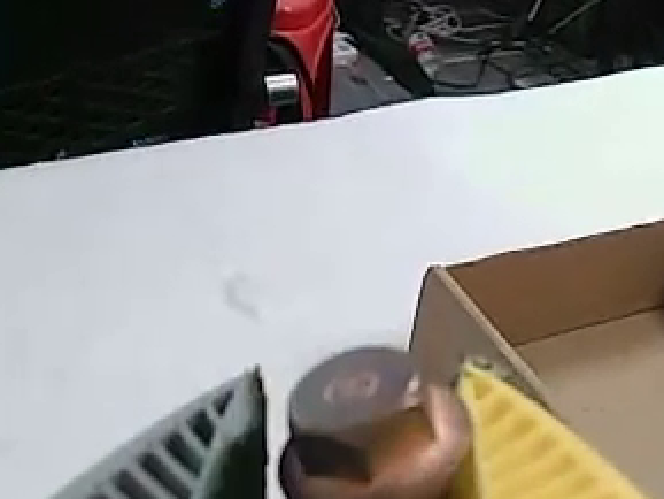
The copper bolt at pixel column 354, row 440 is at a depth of 0.112m.
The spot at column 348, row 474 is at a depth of 0.111m.
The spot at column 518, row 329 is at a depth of 0.409m.
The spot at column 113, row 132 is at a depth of 0.823m.
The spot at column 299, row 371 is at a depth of 0.397m.
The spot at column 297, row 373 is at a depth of 0.396m.
